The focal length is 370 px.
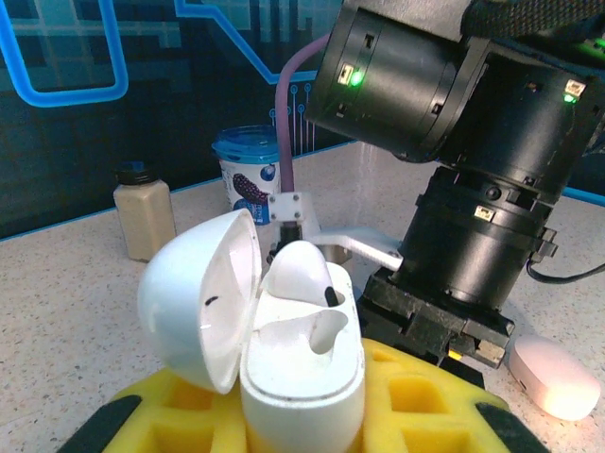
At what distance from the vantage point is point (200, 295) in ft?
0.171

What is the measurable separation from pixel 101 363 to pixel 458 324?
267 mm

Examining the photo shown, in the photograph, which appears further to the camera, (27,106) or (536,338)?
(27,106)

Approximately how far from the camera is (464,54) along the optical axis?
14.2 centimetres

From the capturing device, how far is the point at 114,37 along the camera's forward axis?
0.485 m

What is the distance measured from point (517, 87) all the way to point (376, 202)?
40.6cm

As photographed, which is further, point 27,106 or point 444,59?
point 27,106

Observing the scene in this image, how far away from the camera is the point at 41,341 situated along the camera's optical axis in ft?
0.995

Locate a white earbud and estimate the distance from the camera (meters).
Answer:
(301, 274), 0.074 meters

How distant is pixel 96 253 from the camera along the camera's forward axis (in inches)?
16.59

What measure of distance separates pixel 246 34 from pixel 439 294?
593mm

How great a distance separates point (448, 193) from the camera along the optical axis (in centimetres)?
16.8

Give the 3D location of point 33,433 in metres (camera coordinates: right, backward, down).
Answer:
(-0.173, -0.234, 0.133)

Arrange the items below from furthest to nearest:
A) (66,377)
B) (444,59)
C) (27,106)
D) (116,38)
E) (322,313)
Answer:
(116,38)
(27,106)
(66,377)
(444,59)
(322,313)

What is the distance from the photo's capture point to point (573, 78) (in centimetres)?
14.3

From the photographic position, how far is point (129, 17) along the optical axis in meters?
0.489

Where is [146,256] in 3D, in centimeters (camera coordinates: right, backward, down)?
(-17.0, -39.9, 3.3)

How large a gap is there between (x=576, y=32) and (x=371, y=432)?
153 mm

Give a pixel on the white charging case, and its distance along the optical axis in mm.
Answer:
[302,378], 55 mm
